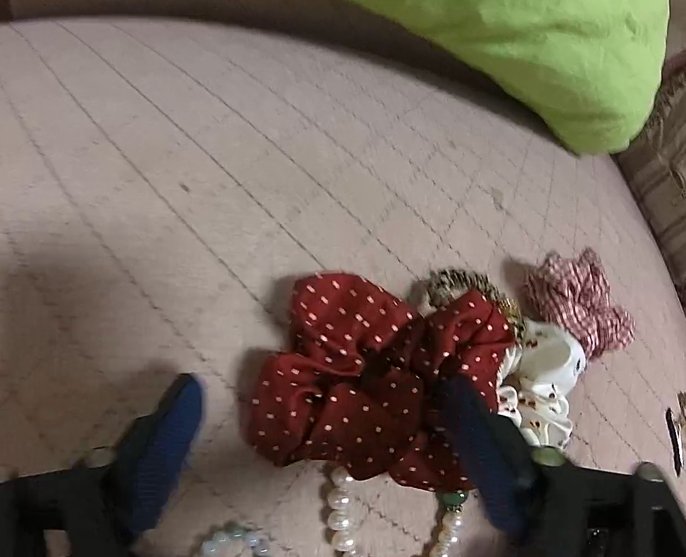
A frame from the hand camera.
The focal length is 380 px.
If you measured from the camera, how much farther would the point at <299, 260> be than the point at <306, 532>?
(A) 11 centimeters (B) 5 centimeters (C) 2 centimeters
B

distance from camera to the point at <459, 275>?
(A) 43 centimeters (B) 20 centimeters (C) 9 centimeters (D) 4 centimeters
B

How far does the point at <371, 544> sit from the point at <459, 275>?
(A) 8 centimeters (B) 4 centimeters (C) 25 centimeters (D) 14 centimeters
D

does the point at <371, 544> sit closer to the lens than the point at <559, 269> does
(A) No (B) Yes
B

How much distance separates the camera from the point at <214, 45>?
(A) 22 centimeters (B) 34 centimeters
A

